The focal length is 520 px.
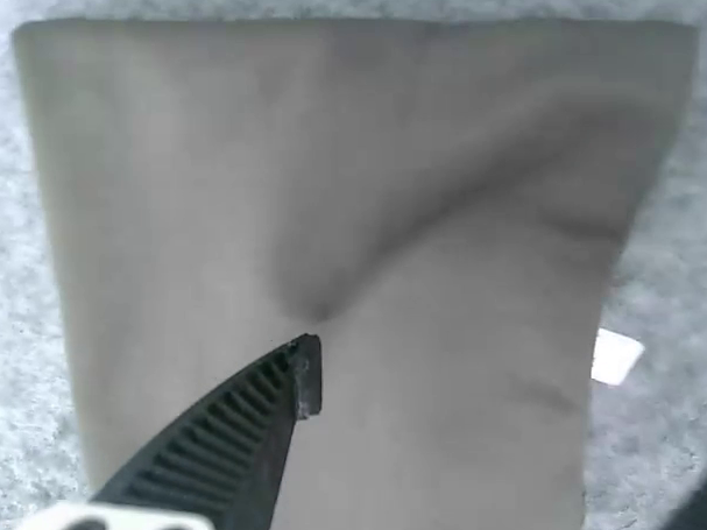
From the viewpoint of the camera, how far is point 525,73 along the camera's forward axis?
13.0 centimetres

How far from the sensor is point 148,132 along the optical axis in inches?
5.59

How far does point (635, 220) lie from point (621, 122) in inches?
1.06

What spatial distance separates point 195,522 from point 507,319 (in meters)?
0.109

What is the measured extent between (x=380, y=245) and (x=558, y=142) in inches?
2.07

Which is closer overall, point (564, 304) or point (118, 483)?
point (118, 483)

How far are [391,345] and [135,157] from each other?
89mm

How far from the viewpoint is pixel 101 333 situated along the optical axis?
0.168 metres

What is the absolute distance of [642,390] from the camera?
0.159 meters

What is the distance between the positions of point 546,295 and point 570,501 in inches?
2.93

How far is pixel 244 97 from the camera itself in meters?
0.136

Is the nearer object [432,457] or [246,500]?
[246,500]

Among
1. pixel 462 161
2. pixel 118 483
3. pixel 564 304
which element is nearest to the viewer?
pixel 118 483

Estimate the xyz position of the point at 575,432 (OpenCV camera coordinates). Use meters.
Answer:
(0.070, 0.053, 0.165)

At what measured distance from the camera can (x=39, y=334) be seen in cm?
17.9

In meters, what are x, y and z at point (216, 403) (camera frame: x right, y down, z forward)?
(-0.027, 0.027, 0.104)

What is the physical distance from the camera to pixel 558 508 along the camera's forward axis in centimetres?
17.5

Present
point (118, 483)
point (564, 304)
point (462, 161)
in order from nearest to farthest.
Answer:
1. point (118, 483)
2. point (462, 161)
3. point (564, 304)

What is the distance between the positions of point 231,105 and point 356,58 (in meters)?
0.035

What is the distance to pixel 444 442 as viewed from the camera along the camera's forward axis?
16.7 cm

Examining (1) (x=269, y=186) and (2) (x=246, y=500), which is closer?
(2) (x=246, y=500)

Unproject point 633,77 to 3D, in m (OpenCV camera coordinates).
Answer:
(0.070, -0.047, 0.131)

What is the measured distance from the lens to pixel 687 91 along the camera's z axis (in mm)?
131
